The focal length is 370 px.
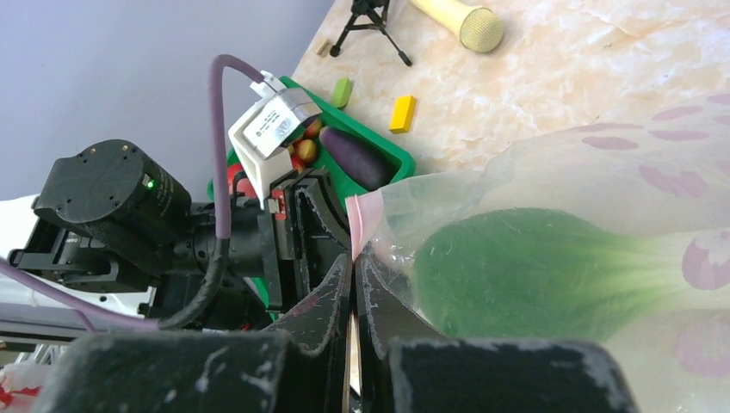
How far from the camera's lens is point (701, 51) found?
1.029ft

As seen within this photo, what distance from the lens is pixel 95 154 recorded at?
227mm

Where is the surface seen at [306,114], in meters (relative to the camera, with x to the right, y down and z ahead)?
(-0.036, -0.059, 0.231)

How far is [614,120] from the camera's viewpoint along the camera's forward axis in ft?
1.107

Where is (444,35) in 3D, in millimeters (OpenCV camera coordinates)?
(110, -241, 515)

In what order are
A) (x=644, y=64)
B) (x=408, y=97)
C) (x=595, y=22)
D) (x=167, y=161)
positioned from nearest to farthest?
1. (x=644, y=64)
2. (x=595, y=22)
3. (x=408, y=97)
4. (x=167, y=161)

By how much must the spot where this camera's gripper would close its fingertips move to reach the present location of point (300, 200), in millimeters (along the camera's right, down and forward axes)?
(-39, -26, 94)

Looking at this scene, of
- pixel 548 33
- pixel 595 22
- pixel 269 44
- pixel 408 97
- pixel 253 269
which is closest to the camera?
pixel 253 269

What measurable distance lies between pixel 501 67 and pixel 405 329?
1.427 ft

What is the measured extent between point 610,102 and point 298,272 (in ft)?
1.058

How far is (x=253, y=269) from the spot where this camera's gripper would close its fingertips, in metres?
0.139

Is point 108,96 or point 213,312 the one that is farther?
point 108,96

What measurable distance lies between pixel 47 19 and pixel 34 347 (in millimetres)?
573

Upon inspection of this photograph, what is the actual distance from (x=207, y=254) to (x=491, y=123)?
0.325 meters

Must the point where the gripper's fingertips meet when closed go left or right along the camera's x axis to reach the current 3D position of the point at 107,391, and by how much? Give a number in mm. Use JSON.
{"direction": "left", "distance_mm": 17}

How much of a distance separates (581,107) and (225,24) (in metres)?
0.629

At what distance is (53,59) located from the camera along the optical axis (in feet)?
1.838

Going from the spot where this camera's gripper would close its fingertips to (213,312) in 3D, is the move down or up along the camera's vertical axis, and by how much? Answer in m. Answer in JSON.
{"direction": "down", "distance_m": 0.119}

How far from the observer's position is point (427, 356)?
32mm

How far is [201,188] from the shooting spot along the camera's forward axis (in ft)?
2.504

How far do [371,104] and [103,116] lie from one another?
456 mm

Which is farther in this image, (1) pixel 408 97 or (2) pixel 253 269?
(1) pixel 408 97

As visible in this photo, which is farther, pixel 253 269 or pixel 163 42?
pixel 163 42

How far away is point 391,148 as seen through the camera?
16.24 inches

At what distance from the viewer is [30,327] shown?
652 millimetres

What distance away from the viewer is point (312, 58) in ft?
2.366

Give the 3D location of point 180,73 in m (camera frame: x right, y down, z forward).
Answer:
(-0.337, -0.247, 0.673)
